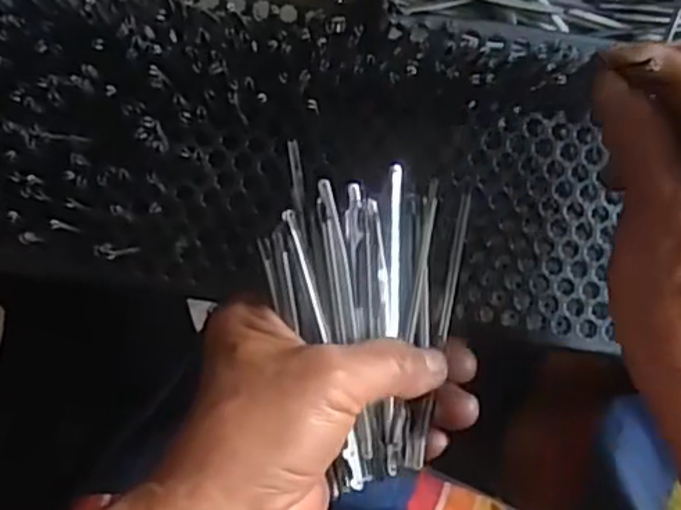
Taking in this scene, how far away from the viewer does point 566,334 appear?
372mm

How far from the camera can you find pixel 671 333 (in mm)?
287

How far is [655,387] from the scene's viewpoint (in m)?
0.303

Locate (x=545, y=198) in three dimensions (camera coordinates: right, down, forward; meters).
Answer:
(0.096, -0.027, 0.376)

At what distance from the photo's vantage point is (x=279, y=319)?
0.986 ft

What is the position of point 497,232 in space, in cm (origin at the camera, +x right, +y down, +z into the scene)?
(7.3, -1.1, 37.4)

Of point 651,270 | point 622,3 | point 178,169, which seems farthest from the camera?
point 622,3

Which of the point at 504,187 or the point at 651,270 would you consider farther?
the point at 504,187

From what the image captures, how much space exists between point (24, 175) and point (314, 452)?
0.537ft

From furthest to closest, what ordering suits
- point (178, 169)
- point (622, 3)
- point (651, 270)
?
point (622, 3) → point (178, 169) → point (651, 270)

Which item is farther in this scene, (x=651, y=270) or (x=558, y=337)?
(x=558, y=337)

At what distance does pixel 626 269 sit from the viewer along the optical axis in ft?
0.960

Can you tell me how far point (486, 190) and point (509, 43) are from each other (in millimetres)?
125

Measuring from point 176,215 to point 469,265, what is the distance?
13.5 centimetres

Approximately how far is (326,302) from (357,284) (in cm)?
1.5

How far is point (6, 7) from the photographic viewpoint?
0.330m

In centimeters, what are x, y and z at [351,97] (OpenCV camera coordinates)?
(0.5, -7.3, 36.8)

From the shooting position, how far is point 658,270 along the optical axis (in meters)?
0.282

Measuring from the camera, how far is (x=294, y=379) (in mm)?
275

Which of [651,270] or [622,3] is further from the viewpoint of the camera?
[622,3]

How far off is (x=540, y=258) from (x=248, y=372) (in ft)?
0.534

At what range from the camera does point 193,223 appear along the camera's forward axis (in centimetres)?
36.7

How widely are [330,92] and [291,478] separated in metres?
0.178
